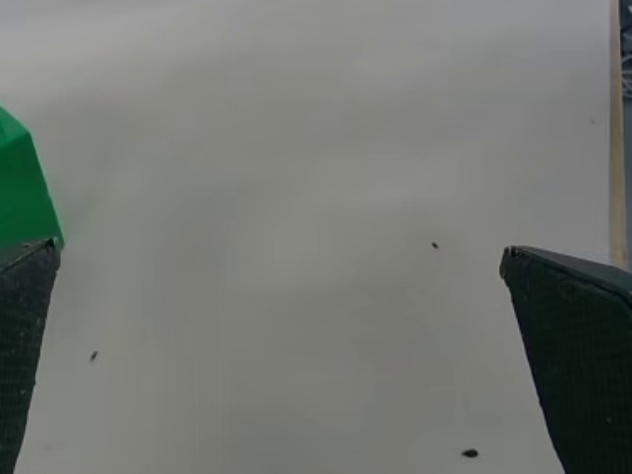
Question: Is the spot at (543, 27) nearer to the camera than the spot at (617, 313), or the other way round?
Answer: the spot at (617, 313)

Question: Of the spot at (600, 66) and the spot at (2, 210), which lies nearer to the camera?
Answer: the spot at (2, 210)

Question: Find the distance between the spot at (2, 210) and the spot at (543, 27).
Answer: approx. 192 millimeters

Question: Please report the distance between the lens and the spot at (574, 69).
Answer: approx. 225 millimeters

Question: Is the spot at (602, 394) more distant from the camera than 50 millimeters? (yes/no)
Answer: yes

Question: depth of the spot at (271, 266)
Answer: approx. 161 millimeters

